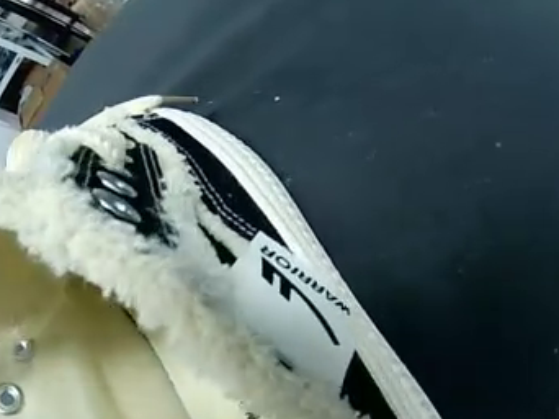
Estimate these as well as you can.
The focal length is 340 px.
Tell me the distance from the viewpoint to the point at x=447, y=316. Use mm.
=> 101 mm
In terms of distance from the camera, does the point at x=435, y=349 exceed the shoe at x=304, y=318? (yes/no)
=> yes
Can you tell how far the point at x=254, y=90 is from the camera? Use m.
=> 0.181 m
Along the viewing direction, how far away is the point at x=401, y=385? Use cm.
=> 7.7 cm
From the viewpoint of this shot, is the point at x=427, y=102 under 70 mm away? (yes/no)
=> no
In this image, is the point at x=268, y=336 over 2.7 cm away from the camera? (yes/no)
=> yes
